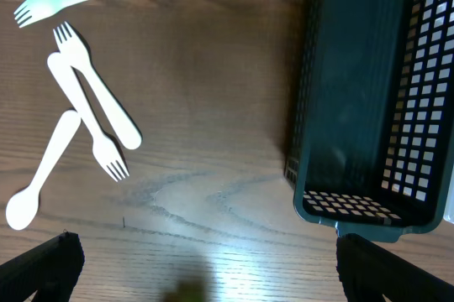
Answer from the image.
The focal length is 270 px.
Question: Tell me the horizontal and vertical moves to align the end effector with the black basket seen at <387, 62>. [cm] Count right and up as positive.
Answer: [20.2, 2.9]

Question: Along the approach direction, how far must the gripper still advance to reach the black basket seen at <387, 62>? [cm]
Answer: 24.4

Question: What is the remaining forward travel for the fingers to reach the pale utensil seen at <23, 205>? [cm]
Answer: 19.0

